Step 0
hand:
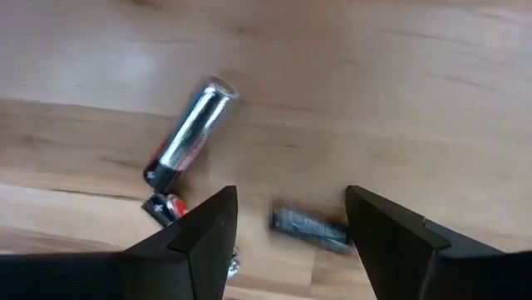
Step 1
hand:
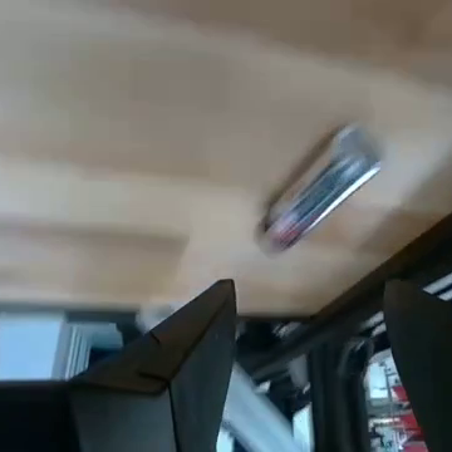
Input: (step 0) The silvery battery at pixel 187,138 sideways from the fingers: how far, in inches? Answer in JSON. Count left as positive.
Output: {"left_in": 1.7}
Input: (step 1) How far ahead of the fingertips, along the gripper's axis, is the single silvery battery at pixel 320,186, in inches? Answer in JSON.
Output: {"result_in": 1.0}
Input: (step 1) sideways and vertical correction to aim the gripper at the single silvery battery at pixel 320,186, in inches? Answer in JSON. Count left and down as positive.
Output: {"left_in": -0.1, "down_in": -0.9}
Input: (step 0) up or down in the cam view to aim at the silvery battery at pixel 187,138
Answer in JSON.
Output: {"result": "up"}
